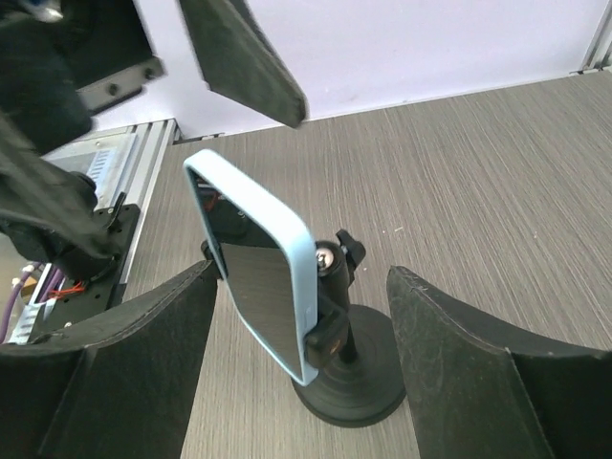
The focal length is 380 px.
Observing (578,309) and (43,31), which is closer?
(43,31)

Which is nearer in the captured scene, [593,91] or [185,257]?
[185,257]

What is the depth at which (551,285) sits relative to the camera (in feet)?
1.20

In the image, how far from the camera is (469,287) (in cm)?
37.8

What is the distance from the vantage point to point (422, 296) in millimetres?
106

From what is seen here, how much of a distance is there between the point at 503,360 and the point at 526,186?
453mm

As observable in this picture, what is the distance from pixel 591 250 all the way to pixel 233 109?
556 millimetres

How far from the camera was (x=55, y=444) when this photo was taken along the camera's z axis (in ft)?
0.20

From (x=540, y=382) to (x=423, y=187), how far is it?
44.1cm

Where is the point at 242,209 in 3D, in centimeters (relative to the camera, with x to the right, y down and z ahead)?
(-2.4, -0.7, 13.6)

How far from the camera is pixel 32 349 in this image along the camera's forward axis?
0.06 metres

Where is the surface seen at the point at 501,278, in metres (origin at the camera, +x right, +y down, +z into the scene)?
(0.197, 0.050, 0.377)

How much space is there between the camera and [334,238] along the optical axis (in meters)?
0.45

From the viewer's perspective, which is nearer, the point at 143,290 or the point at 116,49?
the point at 116,49

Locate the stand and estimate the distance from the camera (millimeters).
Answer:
[356, 387], 326 millimeters

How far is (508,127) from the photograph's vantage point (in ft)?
1.69

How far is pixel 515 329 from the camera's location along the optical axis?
0.08m

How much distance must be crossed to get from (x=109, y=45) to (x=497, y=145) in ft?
1.55
